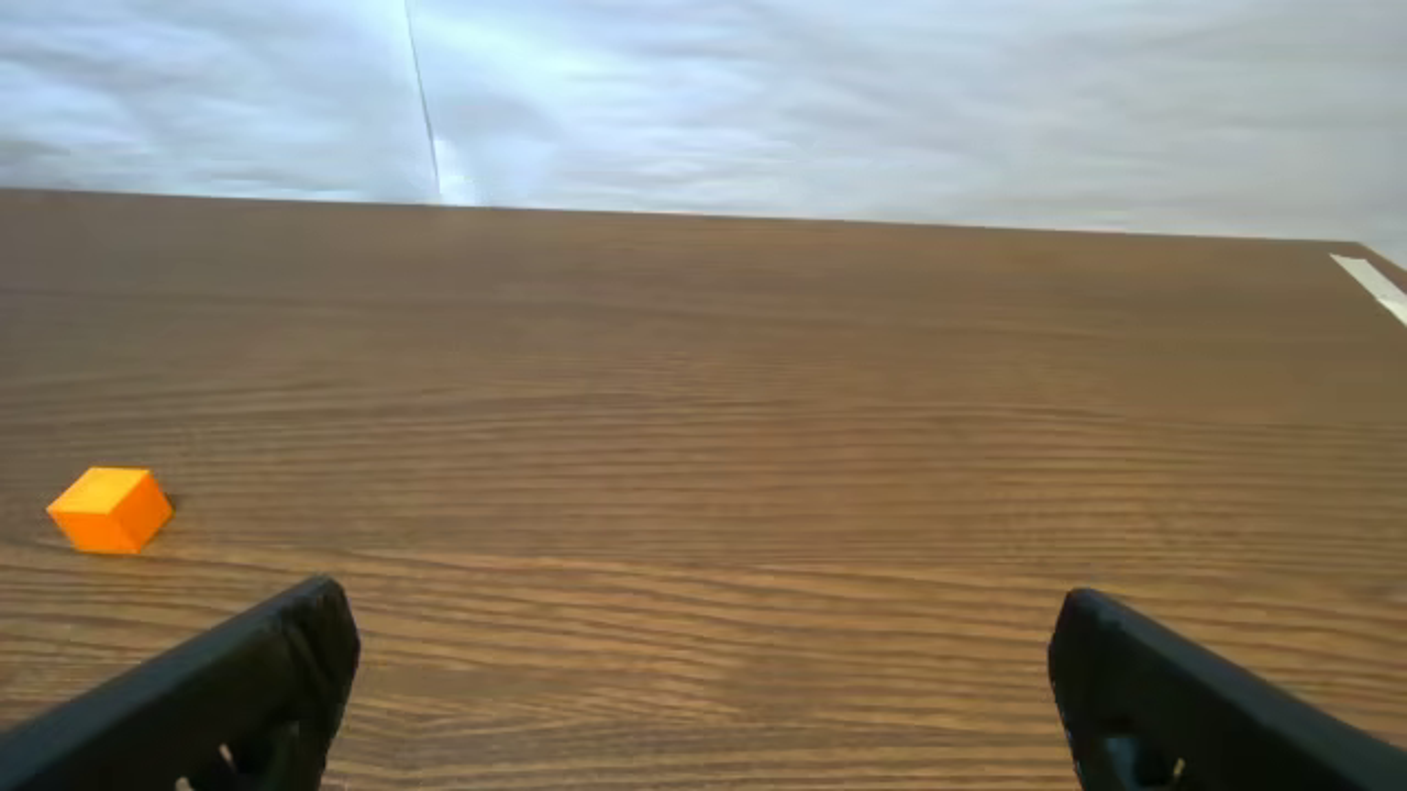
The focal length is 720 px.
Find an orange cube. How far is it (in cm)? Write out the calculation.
Location: (111, 513)
Endpoints: (81, 475), (144, 543)
Size in pixels = √((144 − 81)² + (543 − 475)²) = 93 px
Actual size ≈ 4.0 cm
Distance = focal length × actual size ÷ size in pixels = 720 × 4.0 ÷ 93 = 31.0 cm
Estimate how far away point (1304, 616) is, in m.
0.310
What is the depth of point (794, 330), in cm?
48.3
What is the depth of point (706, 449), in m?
0.383
